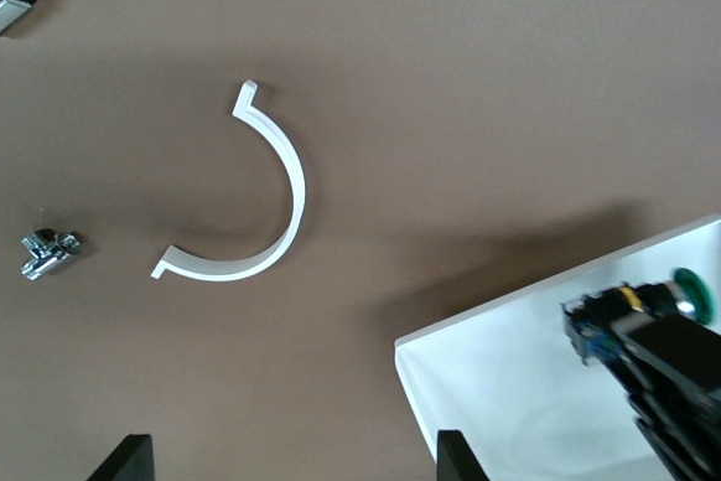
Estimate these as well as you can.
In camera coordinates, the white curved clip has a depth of 42.9 centimeters.
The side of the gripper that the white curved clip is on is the left.
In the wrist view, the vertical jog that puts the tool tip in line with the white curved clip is 3.8 centimeters up.
